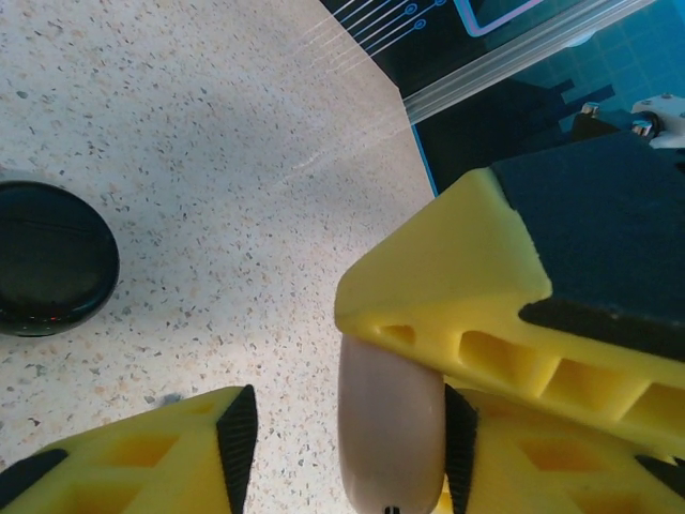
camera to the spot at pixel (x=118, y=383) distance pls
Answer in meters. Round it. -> About 0.15 meters
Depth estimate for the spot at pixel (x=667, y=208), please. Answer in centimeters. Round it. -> About 7 centimeters
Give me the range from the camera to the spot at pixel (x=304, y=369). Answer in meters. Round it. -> About 0.24 meters
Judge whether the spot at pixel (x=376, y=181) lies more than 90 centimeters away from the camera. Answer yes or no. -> No
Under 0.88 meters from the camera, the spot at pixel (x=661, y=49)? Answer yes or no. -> Yes
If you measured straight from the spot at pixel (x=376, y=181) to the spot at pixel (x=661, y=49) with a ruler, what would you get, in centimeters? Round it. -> About 51 centimeters
